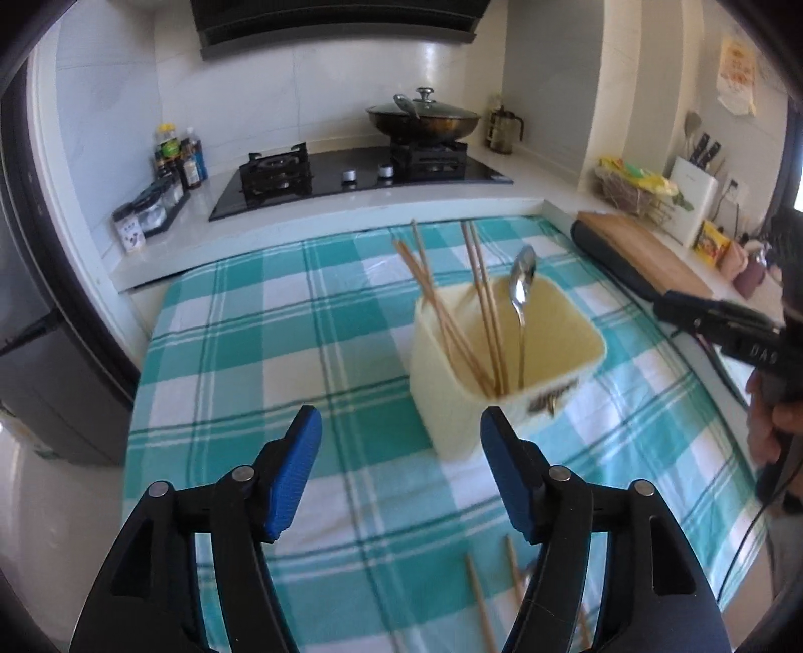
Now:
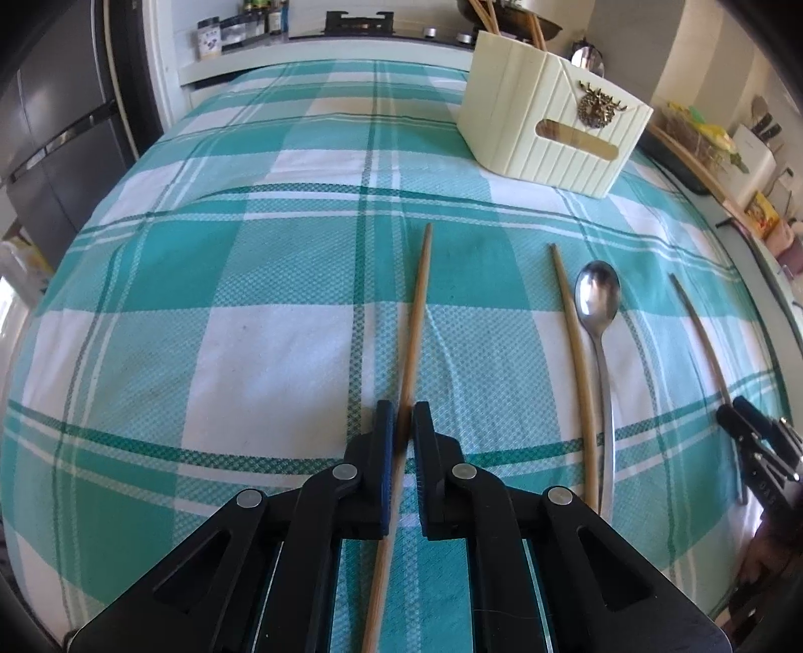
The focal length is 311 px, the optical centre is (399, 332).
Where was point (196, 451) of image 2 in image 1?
out of view
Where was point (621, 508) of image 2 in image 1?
out of view
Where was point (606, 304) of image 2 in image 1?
hidden
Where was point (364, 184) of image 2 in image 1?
[356, 532]
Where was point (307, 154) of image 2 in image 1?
hidden
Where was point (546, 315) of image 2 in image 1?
[502, 598]
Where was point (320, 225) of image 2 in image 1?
[342, 583]
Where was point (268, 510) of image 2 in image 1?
on the gripper
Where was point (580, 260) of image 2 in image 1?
hidden
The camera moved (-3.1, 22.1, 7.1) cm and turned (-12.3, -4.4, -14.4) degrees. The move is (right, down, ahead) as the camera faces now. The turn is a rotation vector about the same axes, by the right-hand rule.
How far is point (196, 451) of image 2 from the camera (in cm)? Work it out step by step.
In image 1: out of view, so can't triangulate
Depth by eye ≈ 10.6 cm
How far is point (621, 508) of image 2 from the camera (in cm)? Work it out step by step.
In image 1: out of view, so can't triangulate
Depth by eye ≈ 10.7 cm
